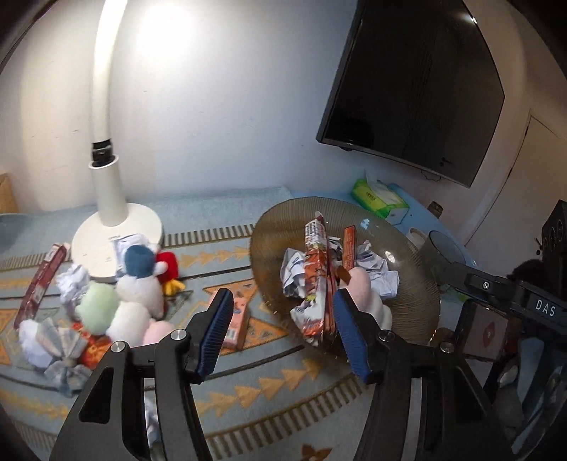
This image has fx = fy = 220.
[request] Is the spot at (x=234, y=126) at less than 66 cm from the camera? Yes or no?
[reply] Yes
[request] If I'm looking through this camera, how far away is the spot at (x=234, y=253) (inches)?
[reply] 12.3 in.
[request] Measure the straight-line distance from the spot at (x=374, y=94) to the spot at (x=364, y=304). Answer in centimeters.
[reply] I get 31.2 cm.
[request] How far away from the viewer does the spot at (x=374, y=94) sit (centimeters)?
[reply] Looks like 27.1 cm.
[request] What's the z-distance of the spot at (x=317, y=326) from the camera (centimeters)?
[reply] 17.4 cm.
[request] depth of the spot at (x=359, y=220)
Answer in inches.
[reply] The spot at (x=359, y=220) sits about 13.9 in away.
